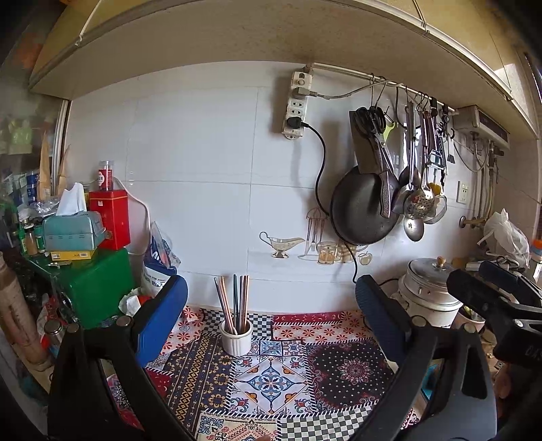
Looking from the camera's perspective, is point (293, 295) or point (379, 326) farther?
point (293, 295)

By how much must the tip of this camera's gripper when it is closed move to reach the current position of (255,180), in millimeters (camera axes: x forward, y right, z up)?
(456, -46, 142)

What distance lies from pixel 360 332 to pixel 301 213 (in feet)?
1.574

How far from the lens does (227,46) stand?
0.415 m

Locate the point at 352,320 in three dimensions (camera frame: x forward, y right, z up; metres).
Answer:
(0.670, 0.301, -0.382)

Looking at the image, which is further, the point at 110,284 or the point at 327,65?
the point at 110,284

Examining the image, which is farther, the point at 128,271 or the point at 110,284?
the point at 128,271

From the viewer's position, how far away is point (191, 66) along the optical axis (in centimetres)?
50.5

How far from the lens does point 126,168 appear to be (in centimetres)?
57.1

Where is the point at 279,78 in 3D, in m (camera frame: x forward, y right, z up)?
(0.520, 0.024, 0.414)

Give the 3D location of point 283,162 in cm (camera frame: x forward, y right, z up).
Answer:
(57.5, 3.4, 15.8)

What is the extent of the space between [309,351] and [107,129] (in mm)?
1033

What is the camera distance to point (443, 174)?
0.476 m

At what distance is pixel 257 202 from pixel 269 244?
0.132 meters

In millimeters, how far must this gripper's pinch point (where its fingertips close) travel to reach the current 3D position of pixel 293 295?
581

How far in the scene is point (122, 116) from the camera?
532 millimetres

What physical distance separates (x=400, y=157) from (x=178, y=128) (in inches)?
27.87

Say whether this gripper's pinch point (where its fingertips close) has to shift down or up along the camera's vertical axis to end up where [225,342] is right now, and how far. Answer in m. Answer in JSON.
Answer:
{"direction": "down", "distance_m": 0.312}

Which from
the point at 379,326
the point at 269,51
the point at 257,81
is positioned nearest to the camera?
the point at 379,326

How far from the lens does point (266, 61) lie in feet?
1.658

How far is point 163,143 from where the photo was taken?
55.9 centimetres

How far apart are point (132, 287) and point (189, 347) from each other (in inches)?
11.53

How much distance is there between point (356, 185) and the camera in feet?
1.654

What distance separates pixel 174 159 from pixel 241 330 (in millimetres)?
544

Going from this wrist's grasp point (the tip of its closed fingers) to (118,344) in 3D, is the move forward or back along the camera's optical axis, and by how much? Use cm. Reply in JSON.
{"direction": "back", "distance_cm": 7.8}

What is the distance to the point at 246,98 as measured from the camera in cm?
53.4

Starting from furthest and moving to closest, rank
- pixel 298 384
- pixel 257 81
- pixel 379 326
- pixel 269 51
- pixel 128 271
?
pixel 128 271 > pixel 257 81 > pixel 269 51 > pixel 298 384 > pixel 379 326
